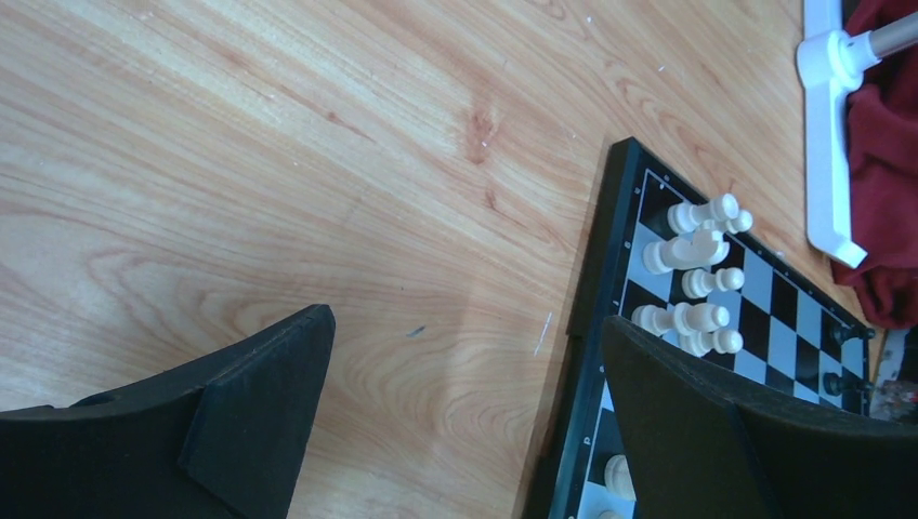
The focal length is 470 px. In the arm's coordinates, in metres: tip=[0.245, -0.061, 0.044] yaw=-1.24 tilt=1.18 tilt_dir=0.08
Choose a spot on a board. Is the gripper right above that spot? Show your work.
Board: pixel (788, 319)
Spot straight below the gripper: (412, 331)
Offset right in the picture ≈ 0.257 m
Offset up in the picture ≈ 0.022 m
Picture right, in the arm's axes = (cos(yaw), sin(yaw)) = (cos(-1.24), sin(-1.24)) = (0.325, -0.946)
Picture up, in the arm's axes = (-sin(yaw), cos(yaw)) = (0.946, 0.325)
Move = offset right × picture right + offset up × picture up = 0.257 × (0.325, -0.946) + 0.022 × (0.946, 0.325) = (0.104, -0.236) m
Goal = tip + move = (0.245, -0.061) + (0.104, -0.236) = (0.349, -0.297) m
Length of the move = √(0.104² + (-0.236)²) = 0.258 m
Lined up (within 0.02 m)? 0.258 ≥ 0.02, so no
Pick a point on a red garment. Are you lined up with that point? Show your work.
Red garment: pixel (884, 177)
Spot straight below the gripper: (412, 331)
Offset right in the picture ≈ 0.385 m
Offset up in the picture ≈ 0.142 m
Picture right, in the arm's axes = (cos(yaw), sin(yaw)) = (cos(-1.24), sin(-1.24)) = (0.325, -0.946)
Picture up, in the arm's axes = (-sin(yaw), cos(yaw)) = (0.946, 0.325)
Move = offset right × picture right + offset up × picture up = 0.385 × (0.325, -0.946) + 0.142 × (0.946, 0.325) = (0.259, -0.318) m
Goal = tip + move = (0.245, -0.061) + (0.259, -0.318) = (0.504, -0.379) m
Length of the move = √(0.259² + (-0.318)²) = 0.410 m
Lined up (within 0.02 m)? 0.410 ≥ 0.02, so no
